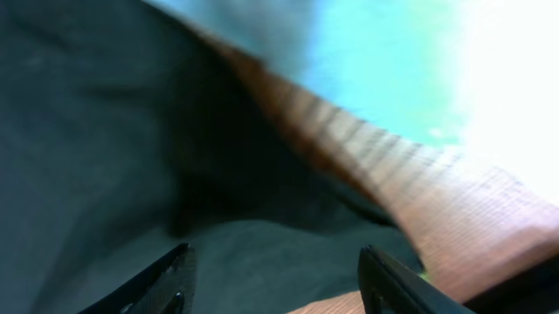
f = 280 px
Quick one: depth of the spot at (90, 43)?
about 3.9 inches
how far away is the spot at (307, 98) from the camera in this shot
about 4.4 inches
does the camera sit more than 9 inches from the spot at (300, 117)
no
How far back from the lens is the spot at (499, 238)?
about 6.5 inches
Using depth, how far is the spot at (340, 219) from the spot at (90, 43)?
about 5.4 inches
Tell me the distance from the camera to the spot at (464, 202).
about 5.8 inches
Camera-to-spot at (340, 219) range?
about 6.1 inches
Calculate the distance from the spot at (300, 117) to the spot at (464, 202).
about 4.0 inches
